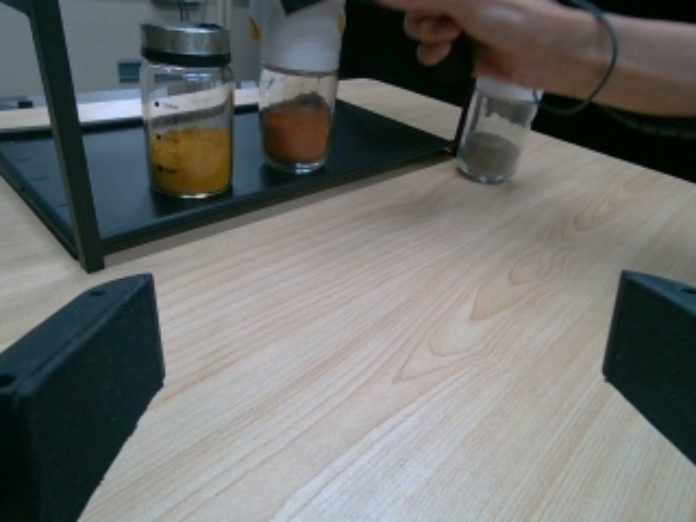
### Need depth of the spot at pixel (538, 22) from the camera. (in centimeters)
Somewhere near 32.9 centimeters.

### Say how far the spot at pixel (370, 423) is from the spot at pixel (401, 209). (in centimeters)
Close to 21.7 centimeters.

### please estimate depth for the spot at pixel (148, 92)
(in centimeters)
The camera is 29.9 centimeters from the spot at pixel (148, 92).

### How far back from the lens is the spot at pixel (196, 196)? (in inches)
The spot at pixel (196, 196) sits about 12.9 inches away.

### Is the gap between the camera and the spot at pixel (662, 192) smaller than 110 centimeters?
Yes.

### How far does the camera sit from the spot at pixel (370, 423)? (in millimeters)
Around 191 millimeters.

